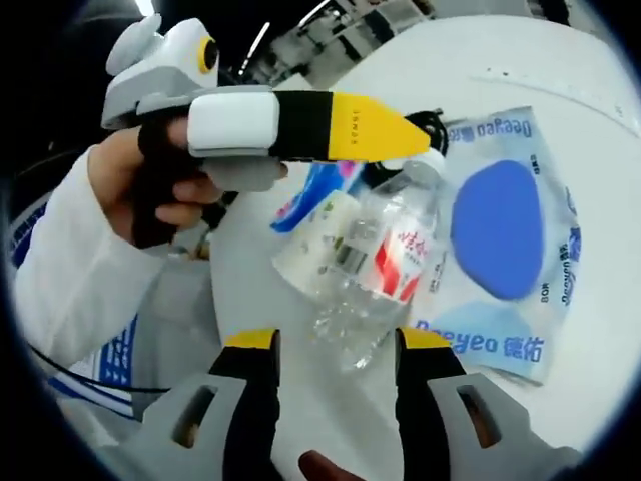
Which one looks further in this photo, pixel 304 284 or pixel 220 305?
pixel 220 305

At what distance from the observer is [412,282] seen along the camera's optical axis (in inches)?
5.00

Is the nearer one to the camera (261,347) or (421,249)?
(261,347)

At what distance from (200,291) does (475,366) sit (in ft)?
1.617

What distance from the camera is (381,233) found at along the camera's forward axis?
0.394ft

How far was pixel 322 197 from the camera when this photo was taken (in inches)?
9.96

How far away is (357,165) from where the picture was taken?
0.234m

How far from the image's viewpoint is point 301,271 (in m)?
0.153

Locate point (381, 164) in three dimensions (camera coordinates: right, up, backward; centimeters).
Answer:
(5.7, 8.0, -22.6)

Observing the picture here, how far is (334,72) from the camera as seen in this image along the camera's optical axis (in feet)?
10.800

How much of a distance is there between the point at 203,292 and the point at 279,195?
10.95 inches

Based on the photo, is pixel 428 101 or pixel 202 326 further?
pixel 202 326

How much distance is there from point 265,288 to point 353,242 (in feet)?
0.608

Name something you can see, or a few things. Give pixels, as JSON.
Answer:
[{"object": "clear bottle", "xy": [376, 267]}]

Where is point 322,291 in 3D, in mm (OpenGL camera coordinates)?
(-6, -40, -147)

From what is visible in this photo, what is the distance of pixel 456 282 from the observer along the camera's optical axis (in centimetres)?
13.0

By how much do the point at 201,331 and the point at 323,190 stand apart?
33.2 cm

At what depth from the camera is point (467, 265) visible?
121 millimetres
